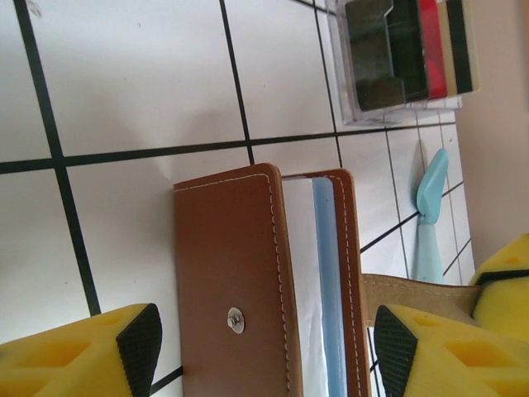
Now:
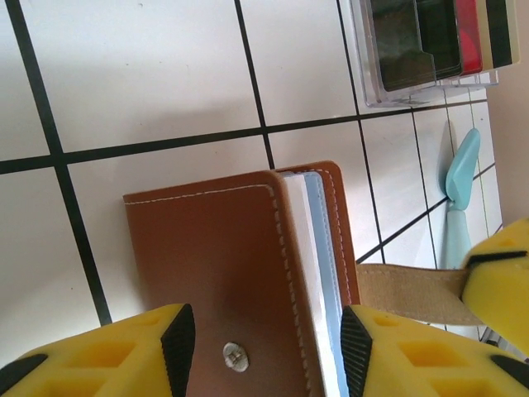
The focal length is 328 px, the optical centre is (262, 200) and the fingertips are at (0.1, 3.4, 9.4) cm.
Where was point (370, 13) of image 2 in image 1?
[348, 40]
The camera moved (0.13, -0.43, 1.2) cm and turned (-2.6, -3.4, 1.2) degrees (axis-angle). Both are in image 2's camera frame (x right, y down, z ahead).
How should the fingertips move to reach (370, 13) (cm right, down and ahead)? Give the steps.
Match in image 1: (348, 40)
Lens distortion: small
Corrected for the turn = (348, 40) rotated by (2.6, 3.4, -1.2) degrees = (368, 16)
Parallax in y = 16 − 13 = 3 px, too small to triangulate
Depth ≈ 24.8 cm
Right of the camera ≈ 8.2 cm
Down from the camera ≈ -14.3 cm
From the fingertips = (right, down, depth) − fingertips = (8.2, -14.3, 24.8) − (0.1, 3.4, 9.4) = (8.1, -17.7, 15.4) cm
If I closed now, would that point be between the fingertips? no
